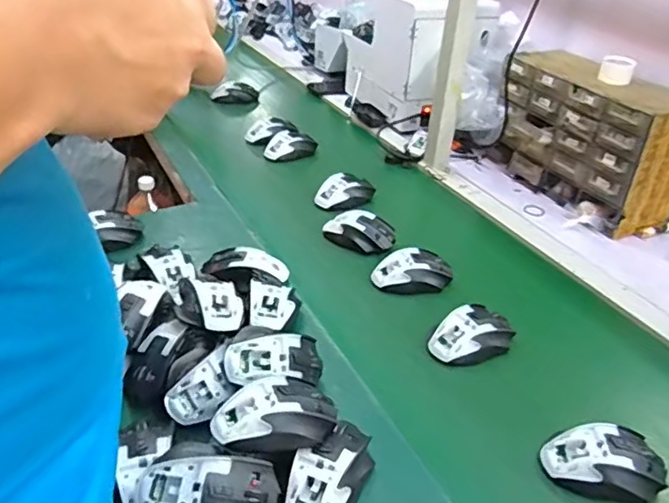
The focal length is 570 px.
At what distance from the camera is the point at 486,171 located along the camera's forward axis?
118.4 centimetres

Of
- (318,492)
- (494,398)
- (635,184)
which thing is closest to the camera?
(318,492)

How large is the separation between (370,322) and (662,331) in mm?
413

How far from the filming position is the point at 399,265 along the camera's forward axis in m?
0.822

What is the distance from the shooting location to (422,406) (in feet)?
2.103

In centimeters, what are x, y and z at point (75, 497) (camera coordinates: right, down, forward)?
(-16.5, 15.7, 36.5)

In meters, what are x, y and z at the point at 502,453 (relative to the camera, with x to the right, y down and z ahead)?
(0.176, 0.213, 0.597)

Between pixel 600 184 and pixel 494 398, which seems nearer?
pixel 494 398

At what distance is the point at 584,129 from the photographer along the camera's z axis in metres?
0.975

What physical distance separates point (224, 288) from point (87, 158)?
942 mm

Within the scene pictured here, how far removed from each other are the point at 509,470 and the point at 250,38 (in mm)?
1861

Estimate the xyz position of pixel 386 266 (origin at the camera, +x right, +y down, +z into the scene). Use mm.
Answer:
(76, 23, 830)

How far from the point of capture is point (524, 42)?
3.948 ft

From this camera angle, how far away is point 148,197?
124.3cm

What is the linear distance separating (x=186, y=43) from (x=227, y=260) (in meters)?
0.561

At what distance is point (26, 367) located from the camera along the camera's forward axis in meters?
0.310

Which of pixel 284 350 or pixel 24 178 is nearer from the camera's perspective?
pixel 24 178

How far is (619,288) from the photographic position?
861mm

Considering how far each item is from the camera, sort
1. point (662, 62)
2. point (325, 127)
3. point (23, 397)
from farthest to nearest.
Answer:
point (325, 127), point (662, 62), point (23, 397)

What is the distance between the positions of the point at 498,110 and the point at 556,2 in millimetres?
241

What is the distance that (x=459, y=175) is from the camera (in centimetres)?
115.6

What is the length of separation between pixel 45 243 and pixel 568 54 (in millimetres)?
1142

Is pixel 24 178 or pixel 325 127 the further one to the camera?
pixel 325 127
